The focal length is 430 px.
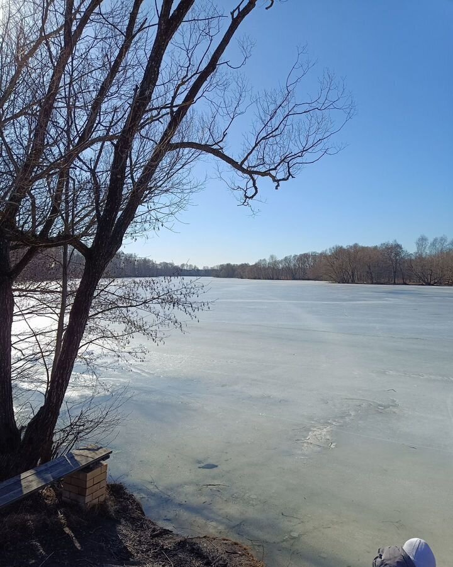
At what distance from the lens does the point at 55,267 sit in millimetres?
4480

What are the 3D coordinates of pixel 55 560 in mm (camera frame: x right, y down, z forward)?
(-1001, 1620, 2510)

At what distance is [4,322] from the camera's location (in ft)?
10.6

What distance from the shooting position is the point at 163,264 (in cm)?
481

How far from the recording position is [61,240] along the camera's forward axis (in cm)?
310

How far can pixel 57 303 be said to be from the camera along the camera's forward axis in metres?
4.69

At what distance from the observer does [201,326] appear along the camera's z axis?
514 inches

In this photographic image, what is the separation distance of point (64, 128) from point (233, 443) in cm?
341

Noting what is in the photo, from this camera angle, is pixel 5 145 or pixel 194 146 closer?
pixel 5 145

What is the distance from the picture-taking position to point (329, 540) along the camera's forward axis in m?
2.97

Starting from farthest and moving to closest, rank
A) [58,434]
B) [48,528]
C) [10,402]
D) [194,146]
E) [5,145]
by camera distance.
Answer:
[58,434] > [194,146] > [10,402] > [48,528] > [5,145]

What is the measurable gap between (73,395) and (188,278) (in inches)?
114

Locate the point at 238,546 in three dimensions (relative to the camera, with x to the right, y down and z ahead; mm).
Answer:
(77, 1746, 2848)

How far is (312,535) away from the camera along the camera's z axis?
3035 millimetres

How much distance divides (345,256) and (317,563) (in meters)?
63.6

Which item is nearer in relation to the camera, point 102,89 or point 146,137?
point 102,89

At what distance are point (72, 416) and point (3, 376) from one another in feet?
6.90

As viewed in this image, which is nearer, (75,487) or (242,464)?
(75,487)

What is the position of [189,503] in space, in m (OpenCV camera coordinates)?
(-0.30, 1.77, 3.45)

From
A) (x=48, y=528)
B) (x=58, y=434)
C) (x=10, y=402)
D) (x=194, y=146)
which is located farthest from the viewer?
(x=58, y=434)

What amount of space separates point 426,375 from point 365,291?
28394 mm

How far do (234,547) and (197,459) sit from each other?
1.41 m

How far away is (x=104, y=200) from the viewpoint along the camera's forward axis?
3.21m
